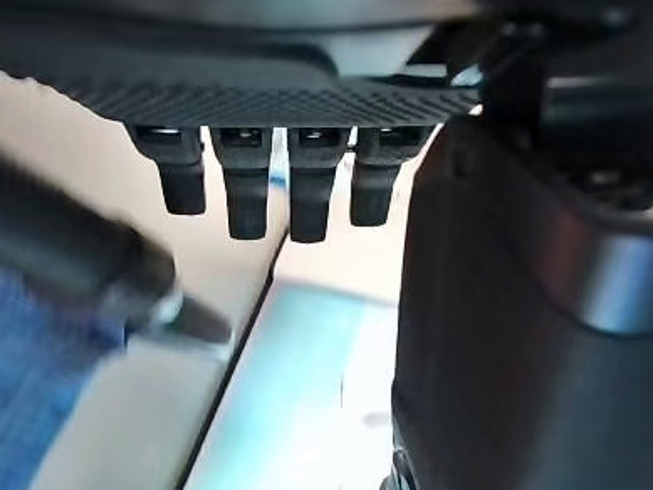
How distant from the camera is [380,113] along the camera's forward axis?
0.075 metres

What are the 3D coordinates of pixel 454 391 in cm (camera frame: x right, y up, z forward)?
(1.9, -2.2, 7.7)

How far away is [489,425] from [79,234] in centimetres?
7.7

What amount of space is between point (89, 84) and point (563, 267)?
61 mm

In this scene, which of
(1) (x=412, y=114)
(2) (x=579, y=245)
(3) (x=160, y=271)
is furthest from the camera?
(3) (x=160, y=271)

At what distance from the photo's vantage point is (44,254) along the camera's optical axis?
0.286 feet

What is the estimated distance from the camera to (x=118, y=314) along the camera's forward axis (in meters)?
0.106

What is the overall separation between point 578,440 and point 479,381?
0.55 inches

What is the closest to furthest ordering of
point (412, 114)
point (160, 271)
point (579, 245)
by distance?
point (579, 245) → point (412, 114) → point (160, 271)

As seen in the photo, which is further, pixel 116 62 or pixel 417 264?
pixel 417 264

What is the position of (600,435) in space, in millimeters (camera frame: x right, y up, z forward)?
(32, -22, 61)

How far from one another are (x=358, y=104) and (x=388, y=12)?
1.6 cm

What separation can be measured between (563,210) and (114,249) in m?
0.080

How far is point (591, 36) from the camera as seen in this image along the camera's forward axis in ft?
0.190

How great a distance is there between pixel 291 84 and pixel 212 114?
18 mm

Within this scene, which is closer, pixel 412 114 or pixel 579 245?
pixel 579 245

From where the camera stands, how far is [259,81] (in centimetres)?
6.4

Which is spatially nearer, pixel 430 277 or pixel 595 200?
pixel 595 200

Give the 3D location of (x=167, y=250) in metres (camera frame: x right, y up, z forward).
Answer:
(-0.038, -0.001, 0.117)

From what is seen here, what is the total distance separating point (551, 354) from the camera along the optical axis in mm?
60

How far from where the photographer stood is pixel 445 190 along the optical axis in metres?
0.073

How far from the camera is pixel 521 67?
60 mm

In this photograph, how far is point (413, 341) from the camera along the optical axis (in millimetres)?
87
